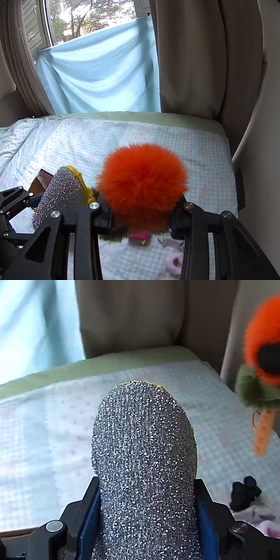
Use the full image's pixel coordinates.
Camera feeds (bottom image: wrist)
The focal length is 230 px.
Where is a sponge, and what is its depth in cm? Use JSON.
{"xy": [144, 496], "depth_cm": 8.8}
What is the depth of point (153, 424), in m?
0.103
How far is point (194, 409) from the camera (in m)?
0.599
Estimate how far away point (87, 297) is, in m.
0.636
